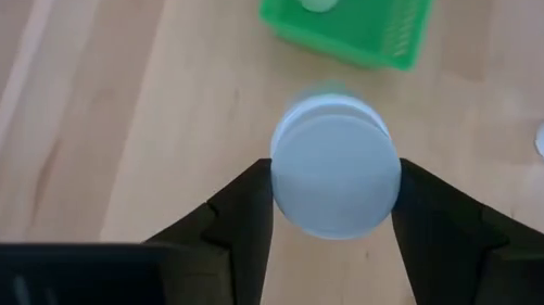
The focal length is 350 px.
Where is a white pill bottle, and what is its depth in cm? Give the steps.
Location: (333, 178)
Endpoints: (336, 93), (336, 239)
Size in the image = 239 - 93 = 146 px
Real size: about 3.9 cm
Distance from the camera = focal length * real size / size in the image = 350 * 3.9 / 146 = 9.3 cm
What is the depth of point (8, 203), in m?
0.25
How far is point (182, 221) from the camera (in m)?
0.07
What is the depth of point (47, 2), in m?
0.27
